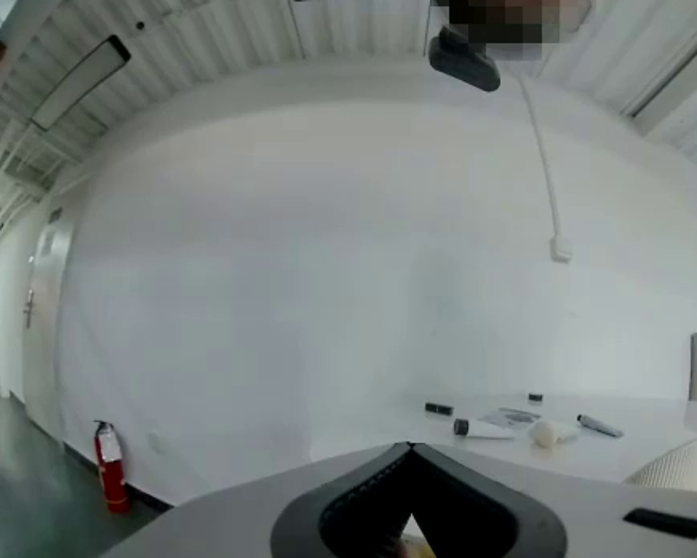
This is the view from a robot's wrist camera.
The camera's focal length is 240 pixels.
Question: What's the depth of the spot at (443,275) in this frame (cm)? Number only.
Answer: 80.6

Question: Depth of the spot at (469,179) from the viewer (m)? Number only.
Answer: 0.891

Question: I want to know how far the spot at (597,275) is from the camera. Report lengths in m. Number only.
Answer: 0.681

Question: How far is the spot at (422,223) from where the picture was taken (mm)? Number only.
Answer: 874

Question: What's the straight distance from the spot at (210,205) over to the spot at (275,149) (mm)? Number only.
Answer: 386

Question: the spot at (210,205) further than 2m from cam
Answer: no

